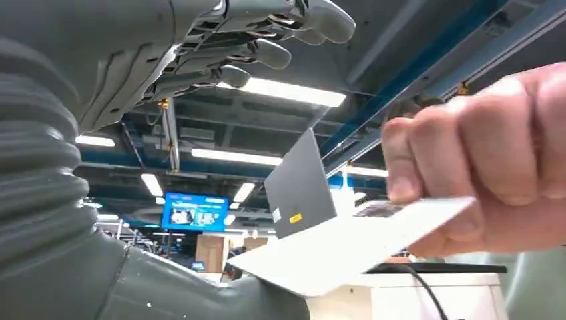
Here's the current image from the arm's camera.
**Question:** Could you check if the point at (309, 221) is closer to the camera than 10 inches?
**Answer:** no

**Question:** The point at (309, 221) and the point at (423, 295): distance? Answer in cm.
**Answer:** ~25.2 centimeters

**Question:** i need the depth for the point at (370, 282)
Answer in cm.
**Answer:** ~40.0 centimeters

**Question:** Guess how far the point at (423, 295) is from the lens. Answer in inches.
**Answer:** ~15.1 inches

